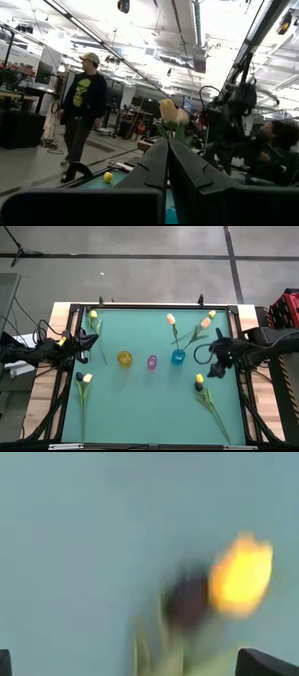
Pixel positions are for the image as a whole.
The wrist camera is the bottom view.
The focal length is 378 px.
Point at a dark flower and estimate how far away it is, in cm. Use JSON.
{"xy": [188, 598], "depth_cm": 29.1}
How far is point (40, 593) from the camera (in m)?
0.371
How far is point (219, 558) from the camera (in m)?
0.281
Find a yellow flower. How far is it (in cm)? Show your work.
Position in the image: (240, 575)
Edge pixels: (221, 614), (258, 540)
Size in pixels = √((258 - 221)² + (614 - 540)²) = 83 px
Real size ≈ 6.0 cm
Depth = focal length × real size / size in pixels = 378 × 6.0 / 83 = 27.3 cm
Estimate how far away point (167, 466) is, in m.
0.289
